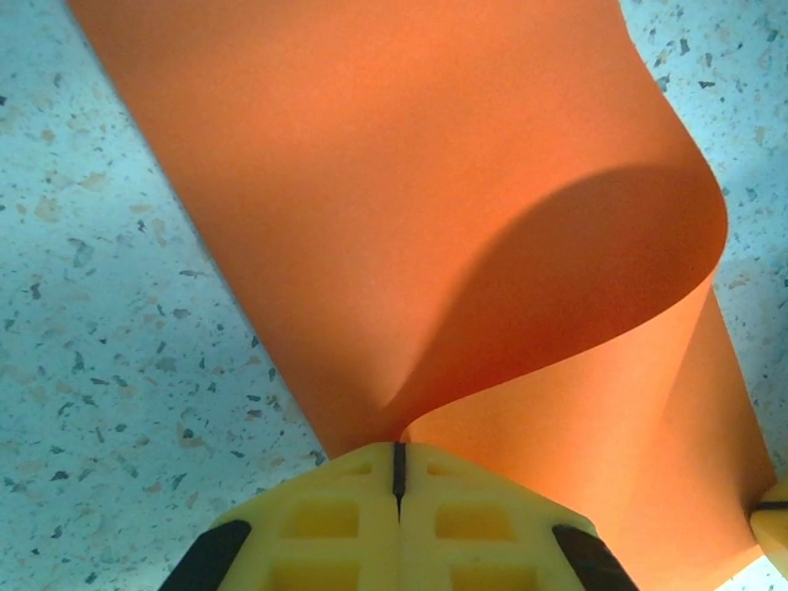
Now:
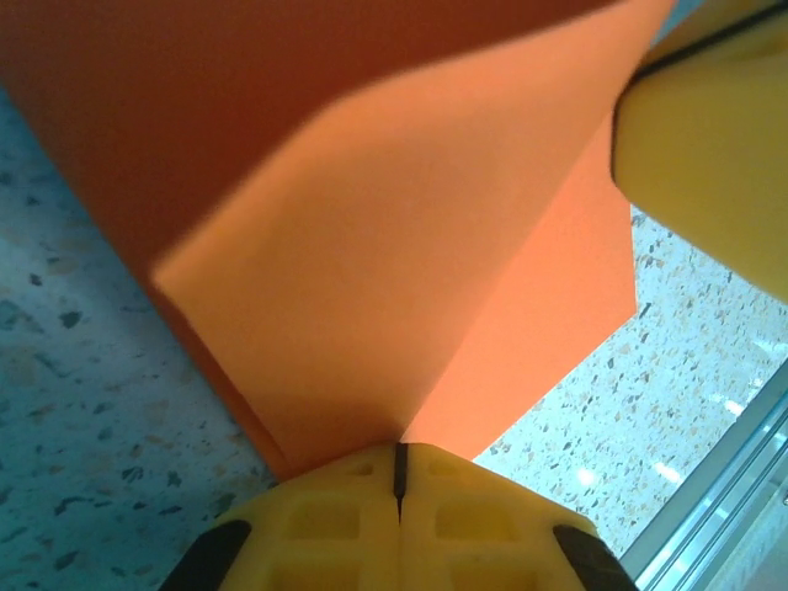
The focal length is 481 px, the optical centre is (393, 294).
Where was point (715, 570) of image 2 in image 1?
out of view
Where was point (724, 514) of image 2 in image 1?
out of view
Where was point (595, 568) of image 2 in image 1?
on the gripper
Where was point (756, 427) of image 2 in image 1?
out of view
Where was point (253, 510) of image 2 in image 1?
on the gripper
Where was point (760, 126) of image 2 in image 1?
out of view
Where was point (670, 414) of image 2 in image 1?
out of view
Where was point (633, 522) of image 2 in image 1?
out of view
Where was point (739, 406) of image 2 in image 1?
out of view
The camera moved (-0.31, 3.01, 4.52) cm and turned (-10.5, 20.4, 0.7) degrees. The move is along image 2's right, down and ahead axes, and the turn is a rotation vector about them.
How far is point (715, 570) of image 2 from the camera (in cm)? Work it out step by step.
Same point in image 1: out of view, so can't triangulate
Estimated depth ≈ 24.2 cm
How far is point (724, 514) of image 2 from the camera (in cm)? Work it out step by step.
Same point in image 1: out of view, so can't triangulate
Estimated depth ≈ 22.8 cm
